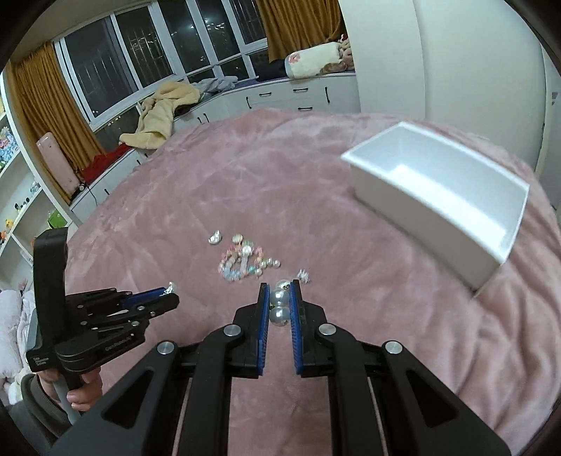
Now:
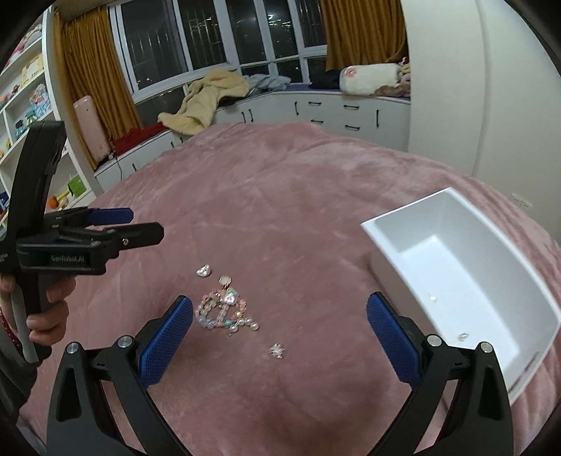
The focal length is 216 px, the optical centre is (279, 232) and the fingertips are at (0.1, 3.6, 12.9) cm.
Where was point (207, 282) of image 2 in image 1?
[221, 245]
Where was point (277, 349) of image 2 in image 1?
[303, 274]
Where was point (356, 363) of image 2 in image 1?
[374, 263]
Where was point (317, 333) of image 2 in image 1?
[332, 251]
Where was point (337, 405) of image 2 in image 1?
[374, 300]
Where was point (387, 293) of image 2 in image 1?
[378, 210]
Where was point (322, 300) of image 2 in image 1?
[327, 227]
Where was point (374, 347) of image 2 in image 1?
[384, 248]
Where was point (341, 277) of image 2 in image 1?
[336, 207]
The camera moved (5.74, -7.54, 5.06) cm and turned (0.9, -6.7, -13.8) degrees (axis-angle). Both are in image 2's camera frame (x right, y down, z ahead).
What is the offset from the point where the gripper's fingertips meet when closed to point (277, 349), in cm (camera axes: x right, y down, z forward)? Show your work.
Same point in image 1: (303, 274)
Lens distortion: too large to triangulate
Depth by eye ≈ 25.1 cm
Right of the camera ≈ -0.3 cm
Down from the camera ≈ 15.1 cm
Offset = (right, down, depth) - fingertips = (-0.3, 15.1, 25.1) - (0.1, 3.6, 12.9) = (-0.4, 11.5, 12.2) cm
If I closed now, would that point be between the fingertips? no
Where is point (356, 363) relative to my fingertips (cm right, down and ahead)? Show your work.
Same point in image 1: (374, 263)
Lens distortion: too large to triangulate
Depth by eye ≈ 21.3 cm
Right of the camera ≈ 9.1 cm
Down from the camera ≈ 15.6 cm
Offset = (right, down, depth) - fingertips = (9.1, 15.6, 21.3) - (0.1, 3.6, 12.9) = (9.0, 12.0, 8.4) cm
If I closed now, would that point be between the fingertips? no
